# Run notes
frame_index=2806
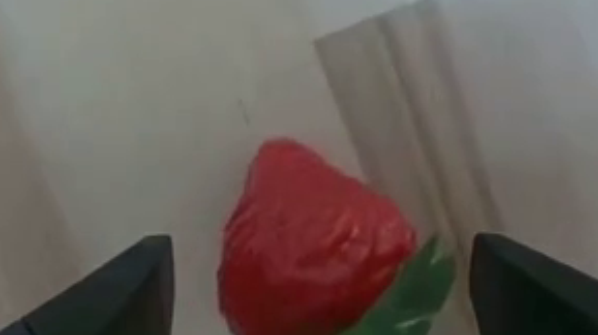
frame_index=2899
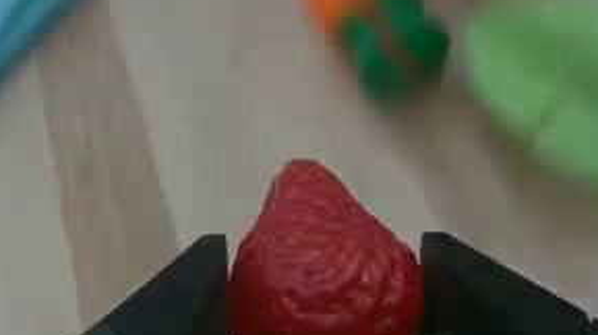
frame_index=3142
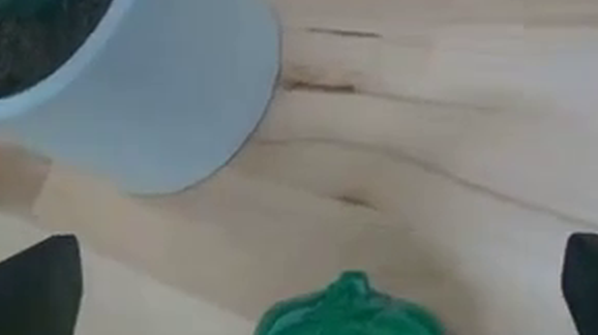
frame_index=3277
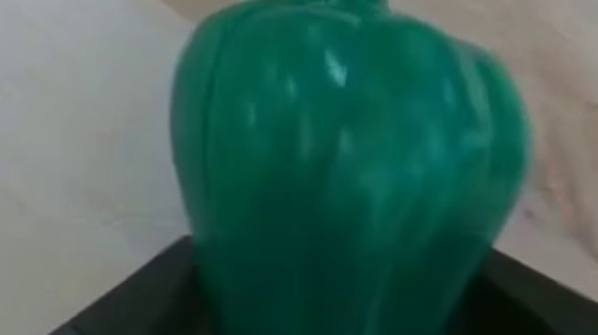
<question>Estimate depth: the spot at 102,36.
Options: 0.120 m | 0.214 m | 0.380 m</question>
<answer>0.120 m</answer>
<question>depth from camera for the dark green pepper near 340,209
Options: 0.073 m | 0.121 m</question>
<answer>0.073 m</answer>
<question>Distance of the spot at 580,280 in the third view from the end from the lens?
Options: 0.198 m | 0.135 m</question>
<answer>0.198 m</answer>
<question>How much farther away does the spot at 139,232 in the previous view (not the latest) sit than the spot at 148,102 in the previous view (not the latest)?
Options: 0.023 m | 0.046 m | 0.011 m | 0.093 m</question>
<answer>0.046 m</answer>
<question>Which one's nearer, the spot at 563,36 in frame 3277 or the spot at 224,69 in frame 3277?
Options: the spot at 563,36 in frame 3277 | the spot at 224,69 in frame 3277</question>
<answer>the spot at 224,69 in frame 3277</answer>
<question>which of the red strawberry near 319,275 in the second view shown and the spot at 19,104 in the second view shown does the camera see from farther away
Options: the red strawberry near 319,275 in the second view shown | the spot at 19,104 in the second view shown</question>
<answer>the spot at 19,104 in the second view shown</answer>
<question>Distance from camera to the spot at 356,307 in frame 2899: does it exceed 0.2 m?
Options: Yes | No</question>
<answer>No</answer>
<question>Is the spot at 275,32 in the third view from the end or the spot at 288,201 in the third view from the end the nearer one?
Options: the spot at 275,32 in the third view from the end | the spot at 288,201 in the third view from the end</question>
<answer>the spot at 288,201 in the third view from the end</answer>
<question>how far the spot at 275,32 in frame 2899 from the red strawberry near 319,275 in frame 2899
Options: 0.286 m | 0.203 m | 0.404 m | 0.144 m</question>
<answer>0.203 m</answer>
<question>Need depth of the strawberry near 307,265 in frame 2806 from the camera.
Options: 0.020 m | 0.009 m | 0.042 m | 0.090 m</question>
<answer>0.090 m</answer>
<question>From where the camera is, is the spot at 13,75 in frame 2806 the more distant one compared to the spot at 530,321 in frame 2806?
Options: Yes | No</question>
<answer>Yes</answer>
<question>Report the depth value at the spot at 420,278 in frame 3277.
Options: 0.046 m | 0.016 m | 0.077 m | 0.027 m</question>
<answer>0.077 m</answer>
